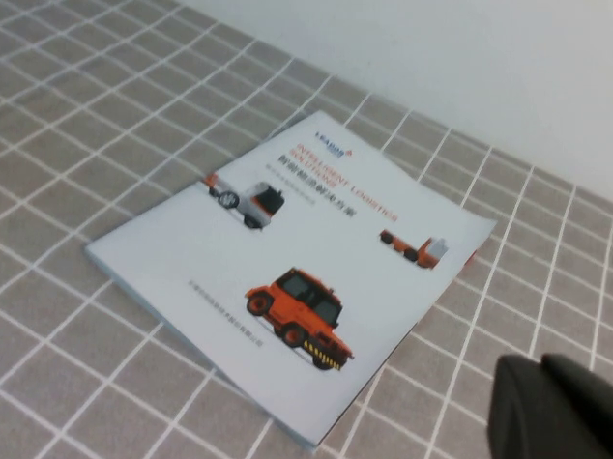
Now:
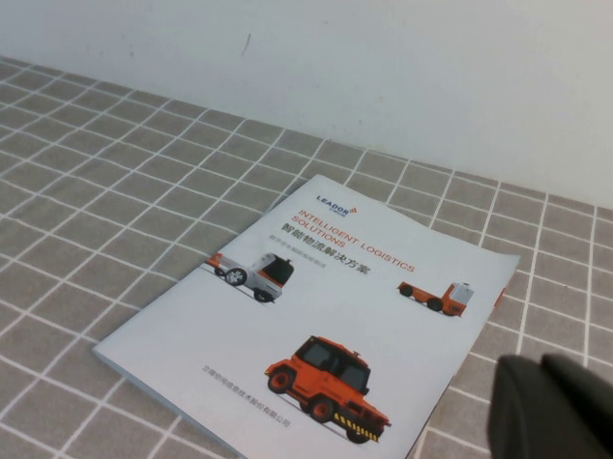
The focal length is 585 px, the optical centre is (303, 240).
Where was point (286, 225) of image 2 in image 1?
[283, 157]
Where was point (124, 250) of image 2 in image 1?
[122, 156]
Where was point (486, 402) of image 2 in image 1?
[442, 352]
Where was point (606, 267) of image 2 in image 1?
[574, 245]
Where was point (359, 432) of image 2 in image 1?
[324, 360]
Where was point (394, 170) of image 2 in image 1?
[394, 119]
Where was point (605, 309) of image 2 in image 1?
[564, 284]
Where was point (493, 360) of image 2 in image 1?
[454, 315]
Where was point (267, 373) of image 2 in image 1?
[247, 296]
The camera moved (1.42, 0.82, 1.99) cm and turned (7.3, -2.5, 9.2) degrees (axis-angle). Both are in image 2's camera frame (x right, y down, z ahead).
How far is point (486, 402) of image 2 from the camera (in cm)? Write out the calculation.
Same point in image 1: (442, 352)
Lens distortion: small
Without the rotation = (442, 352) rotated by (-7.3, 2.5, -9.2) degrees = (497, 406)
Shift in x = 497 - 486 = 11 px
Pixels from centre = 497 - 303 = 194 px
Depth = (focal length * move right - pixels from centre * move ahead) / shift = (585 * 1.42 - 194 * 1.99) / 11 = (830.7 - 386.06) / 11 = 444.64 / 11 = 40.4 cm
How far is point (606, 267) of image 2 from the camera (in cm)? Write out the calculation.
Same point in image 1: (574, 245)
Lens distortion: small
Without the rotation = (574, 245) rotated by (-7.3, 2.5, -9.2) degrees = (610, 274)
Shift in y = 274 - 267 = 7 px, too small to triangulate
Estimated depth: about 55.1 cm
